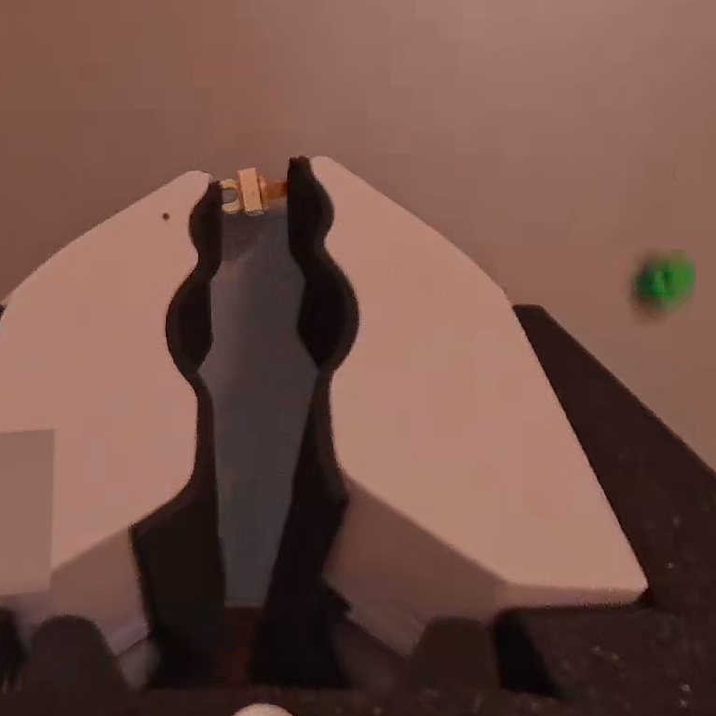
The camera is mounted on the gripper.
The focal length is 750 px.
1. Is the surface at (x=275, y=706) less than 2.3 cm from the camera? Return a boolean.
False
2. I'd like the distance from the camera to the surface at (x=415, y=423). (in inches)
Approximately 3.2 in
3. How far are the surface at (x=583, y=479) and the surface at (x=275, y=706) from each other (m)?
Approximately 0.038 m
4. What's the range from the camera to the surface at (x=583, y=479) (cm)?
Approximately 7.9 cm
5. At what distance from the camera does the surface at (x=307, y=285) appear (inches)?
Approximately 4.0 in
